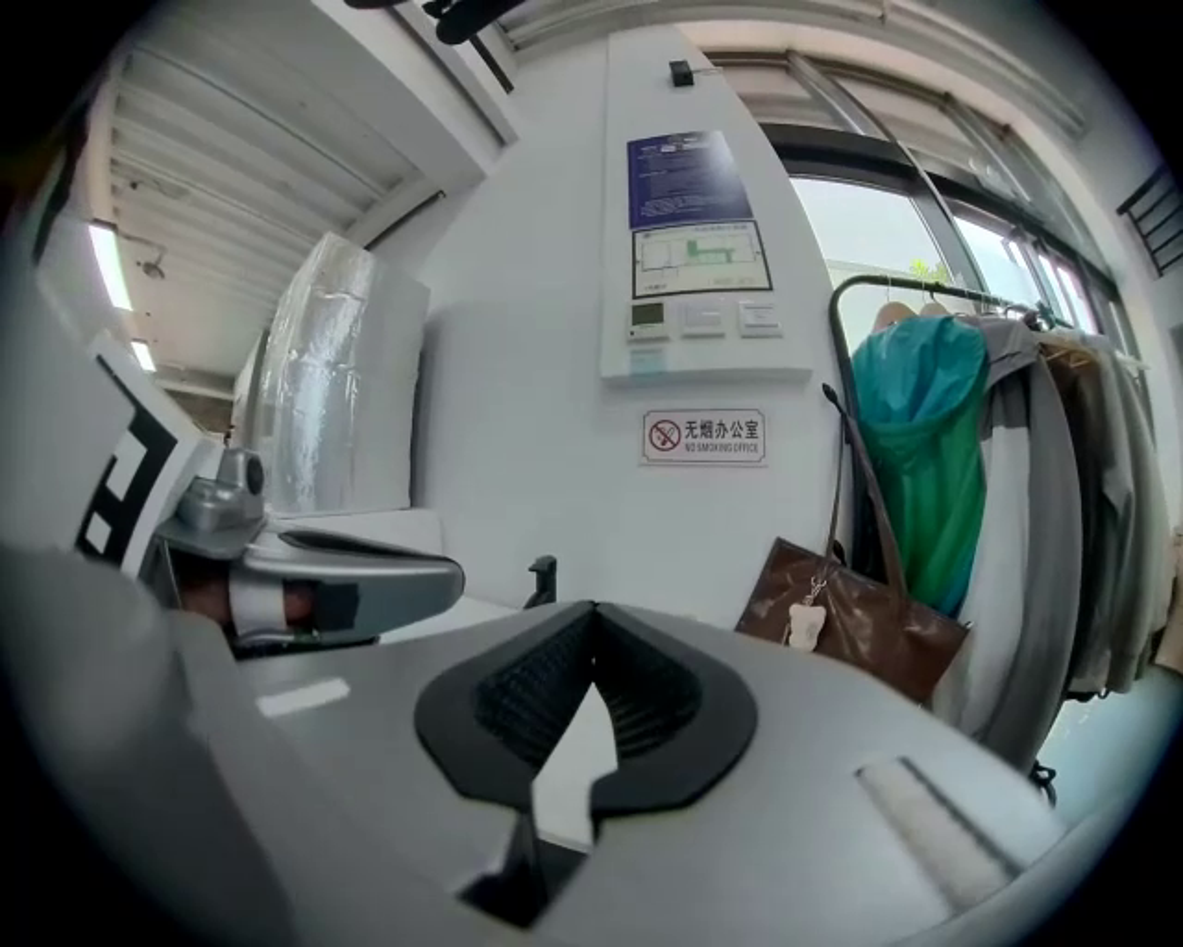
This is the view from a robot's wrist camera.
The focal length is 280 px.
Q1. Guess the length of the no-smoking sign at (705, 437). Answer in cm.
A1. It comes to about 23.7cm.

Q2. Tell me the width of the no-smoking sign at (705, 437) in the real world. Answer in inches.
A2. Maybe 4.2in.

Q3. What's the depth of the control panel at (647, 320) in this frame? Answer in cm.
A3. 52.3cm, roughly.

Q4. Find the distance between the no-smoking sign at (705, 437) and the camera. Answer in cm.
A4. The camera is 52.4cm from the no-smoking sign at (705, 437).

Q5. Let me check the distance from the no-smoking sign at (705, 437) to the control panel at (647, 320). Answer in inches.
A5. They're about 10.3in apart.

